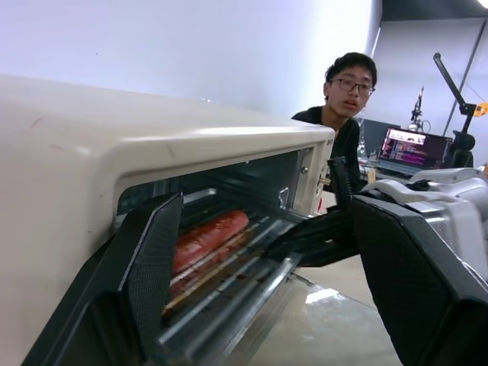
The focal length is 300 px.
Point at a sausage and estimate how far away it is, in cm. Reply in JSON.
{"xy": [195, 244], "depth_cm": 23.2}
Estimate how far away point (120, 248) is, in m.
0.067
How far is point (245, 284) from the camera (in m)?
0.213
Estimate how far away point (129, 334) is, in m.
0.063
